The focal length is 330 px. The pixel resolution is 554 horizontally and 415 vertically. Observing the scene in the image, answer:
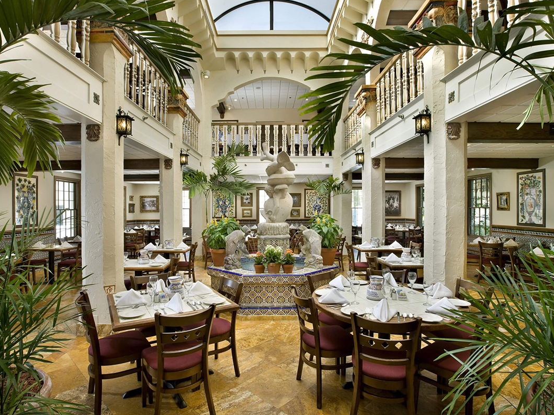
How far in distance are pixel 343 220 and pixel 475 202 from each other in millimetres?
4283

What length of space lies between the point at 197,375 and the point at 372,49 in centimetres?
256

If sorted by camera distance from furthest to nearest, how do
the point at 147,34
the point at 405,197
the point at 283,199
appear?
the point at 405,197, the point at 283,199, the point at 147,34

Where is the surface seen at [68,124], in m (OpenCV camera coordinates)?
(-2.84, -1.13, 4.49)

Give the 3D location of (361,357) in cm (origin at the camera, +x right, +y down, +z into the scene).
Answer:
(58, 102, 226)

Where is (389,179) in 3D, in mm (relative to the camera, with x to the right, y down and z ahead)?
(3805, -934, 11264)

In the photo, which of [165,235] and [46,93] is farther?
[165,235]

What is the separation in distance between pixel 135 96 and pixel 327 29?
6297 millimetres

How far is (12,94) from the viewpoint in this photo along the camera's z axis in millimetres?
1862

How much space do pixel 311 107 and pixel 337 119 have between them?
180 mm

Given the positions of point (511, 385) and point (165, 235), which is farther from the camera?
point (165, 235)

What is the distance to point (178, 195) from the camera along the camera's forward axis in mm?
7295

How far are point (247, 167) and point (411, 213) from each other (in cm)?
808

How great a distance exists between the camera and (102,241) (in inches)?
158

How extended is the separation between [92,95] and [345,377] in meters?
4.09

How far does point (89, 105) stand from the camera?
3.78 m

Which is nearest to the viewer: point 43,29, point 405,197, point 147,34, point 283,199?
point 147,34

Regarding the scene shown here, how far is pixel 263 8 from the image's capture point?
31.7ft

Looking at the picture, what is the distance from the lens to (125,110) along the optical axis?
188 inches

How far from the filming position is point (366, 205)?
7501 millimetres

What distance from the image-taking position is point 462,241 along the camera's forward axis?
419 centimetres

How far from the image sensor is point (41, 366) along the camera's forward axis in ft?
10.2

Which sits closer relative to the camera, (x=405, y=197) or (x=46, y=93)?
(x=46, y=93)
